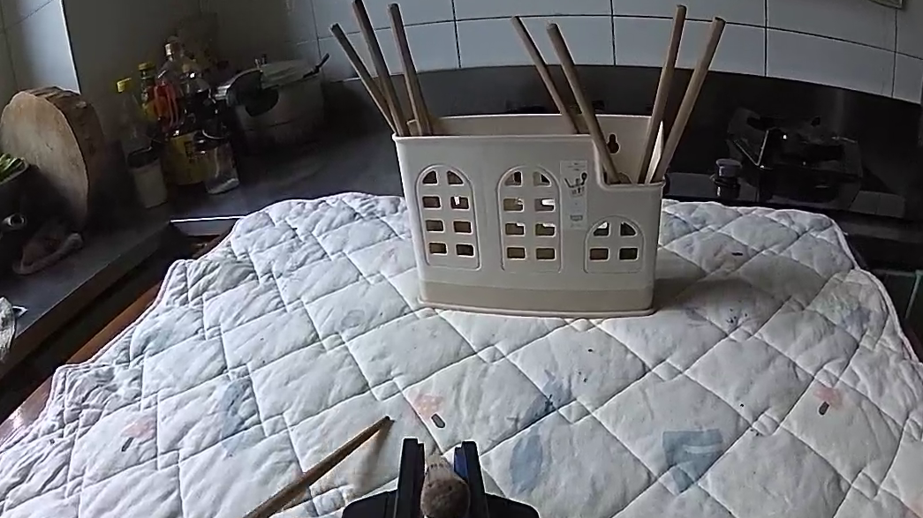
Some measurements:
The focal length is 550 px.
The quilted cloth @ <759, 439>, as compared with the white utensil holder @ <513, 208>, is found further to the right in the image.
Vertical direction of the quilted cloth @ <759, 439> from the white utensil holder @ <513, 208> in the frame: down
